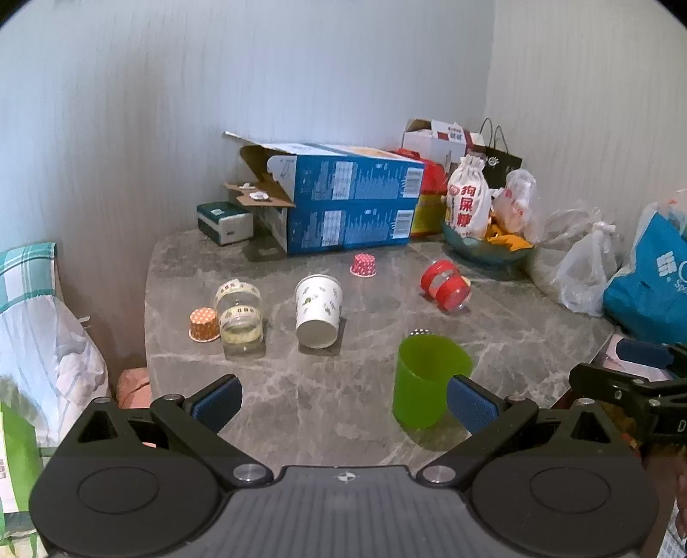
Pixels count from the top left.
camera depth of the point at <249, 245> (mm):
652
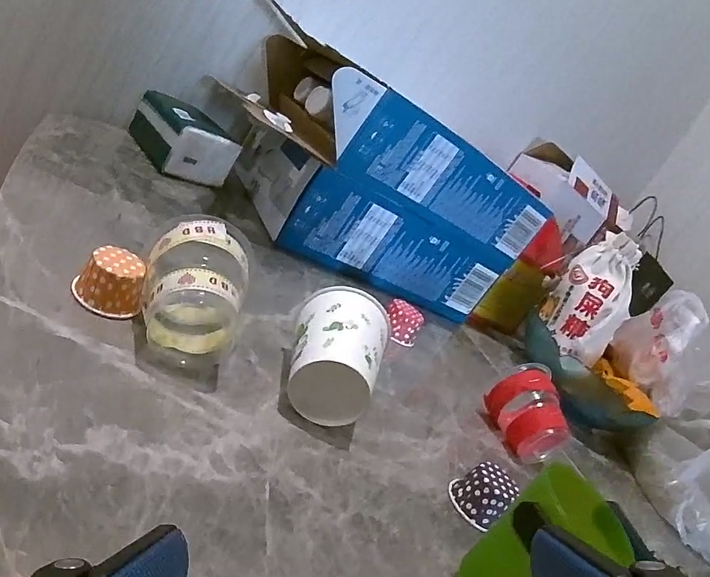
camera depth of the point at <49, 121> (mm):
554
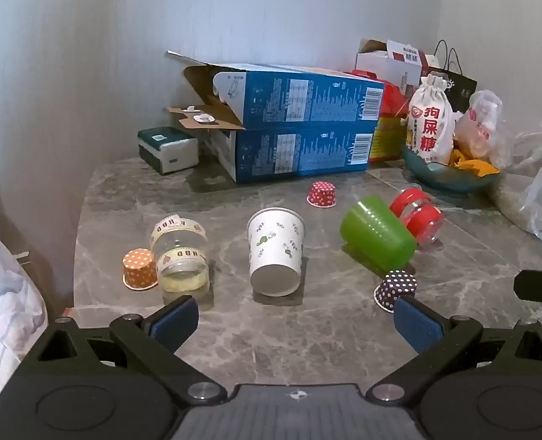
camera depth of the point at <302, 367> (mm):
249
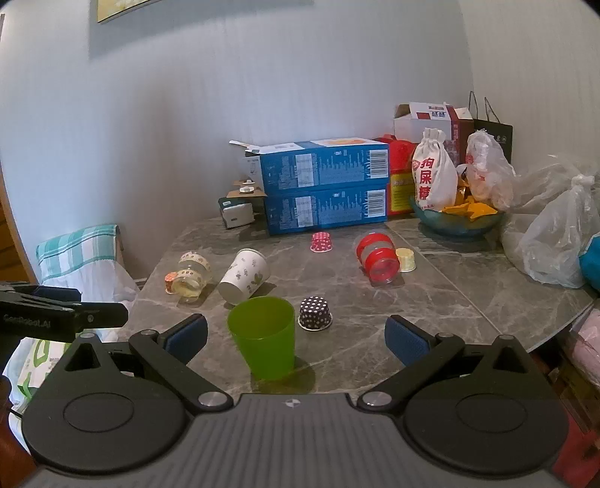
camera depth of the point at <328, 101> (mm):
789
